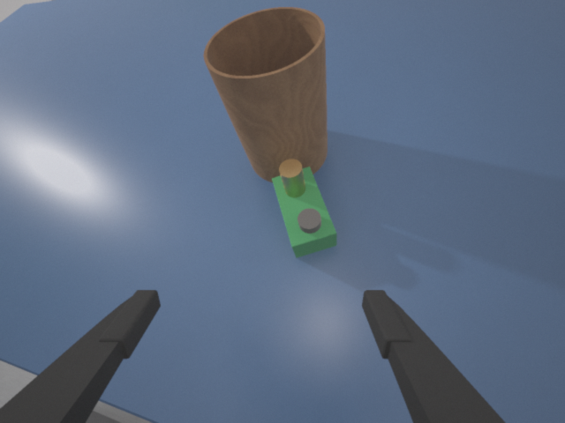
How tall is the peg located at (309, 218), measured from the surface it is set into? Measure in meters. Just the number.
0.008
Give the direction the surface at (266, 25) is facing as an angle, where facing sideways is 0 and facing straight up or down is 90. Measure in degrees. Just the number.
0
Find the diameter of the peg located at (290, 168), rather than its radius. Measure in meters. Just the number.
0.017
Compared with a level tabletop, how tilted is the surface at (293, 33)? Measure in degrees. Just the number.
90
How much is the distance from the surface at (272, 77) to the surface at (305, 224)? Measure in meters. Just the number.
0.098
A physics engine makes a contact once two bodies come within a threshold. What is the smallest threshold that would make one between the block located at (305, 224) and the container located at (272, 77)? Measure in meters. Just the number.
0.005
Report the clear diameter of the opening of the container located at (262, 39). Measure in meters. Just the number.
0.078
